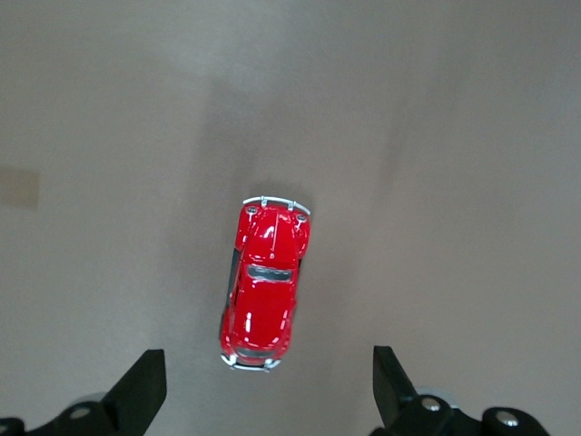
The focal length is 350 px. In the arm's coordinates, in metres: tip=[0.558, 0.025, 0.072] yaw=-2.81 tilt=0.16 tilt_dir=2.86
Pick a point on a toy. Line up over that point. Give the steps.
Toy: pixel (264, 288)
Spot straight below the gripper: (265, 312)
Error right in the picture ≈ 0.000 m
Error up in the picture ≈ 0.015 m
Picture right, in the arm's axes = (cos(yaw), sin(yaw)) = (cos(-2.81), sin(-2.81)) = (-0.946, -0.326)
Picture up, in the arm's axes = (-sin(yaw), cos(yaw)) = (0.326, -0.946)
Move = error right × picture right + error up × picture up = 0.000 × (-0.946, -0.326) + 0.015 × (0.326, -0.946) = (0.005, -0.014) m
New position = tip + move = (0.558, 0.025) + (0.005, -0.014) = (0.563, 0.011) m
Length of the move = √(0.005² + (-0.014)²) = 0.015 m
Lined up already (within 0.02 m)? 0.015 < 0.02, so yes
